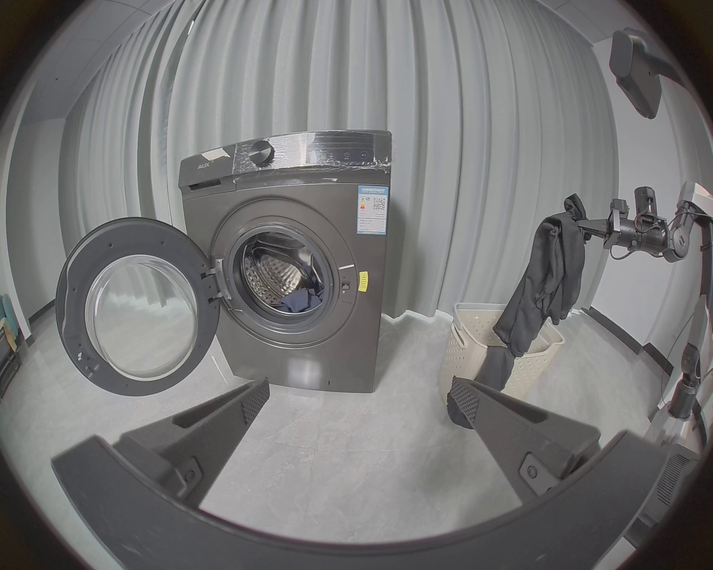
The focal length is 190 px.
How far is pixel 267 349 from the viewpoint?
1.984 ft

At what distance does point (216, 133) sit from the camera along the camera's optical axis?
0.739m

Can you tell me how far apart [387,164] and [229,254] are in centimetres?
47.1

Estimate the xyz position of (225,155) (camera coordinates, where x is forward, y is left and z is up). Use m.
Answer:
(0.366, 0.325, 0.322)

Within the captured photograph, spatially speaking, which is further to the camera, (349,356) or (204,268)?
(349,356)

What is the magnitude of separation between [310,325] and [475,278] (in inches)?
41.89

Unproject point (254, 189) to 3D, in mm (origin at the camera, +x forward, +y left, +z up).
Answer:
(400, 245, 229)

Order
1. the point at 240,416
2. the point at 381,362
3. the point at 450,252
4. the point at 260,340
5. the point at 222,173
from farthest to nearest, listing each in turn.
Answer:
1. the point at 450,252
2. the point at 381,362
3. the point at 260,340
4. the point at 222,173
5. the point at 240,416

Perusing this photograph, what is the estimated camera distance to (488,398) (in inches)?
2.56

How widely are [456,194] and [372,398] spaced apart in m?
1.045

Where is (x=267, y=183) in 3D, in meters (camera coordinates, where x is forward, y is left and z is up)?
(0.395, 0.209, 0.238)

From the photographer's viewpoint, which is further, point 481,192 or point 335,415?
point 481,192

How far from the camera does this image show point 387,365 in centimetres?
83.2

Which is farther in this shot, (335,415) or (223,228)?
(335,415)

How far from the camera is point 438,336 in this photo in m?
1.023

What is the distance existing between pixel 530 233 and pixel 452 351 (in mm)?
977

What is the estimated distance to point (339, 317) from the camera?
540 mm

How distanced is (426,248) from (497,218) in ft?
1.568

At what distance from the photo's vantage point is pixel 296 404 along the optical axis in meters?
0.630

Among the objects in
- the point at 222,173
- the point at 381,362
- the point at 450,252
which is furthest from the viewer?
the point at 450,252

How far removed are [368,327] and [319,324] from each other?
0.145 metres

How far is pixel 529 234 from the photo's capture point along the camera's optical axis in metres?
0.921

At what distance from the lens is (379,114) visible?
745mm
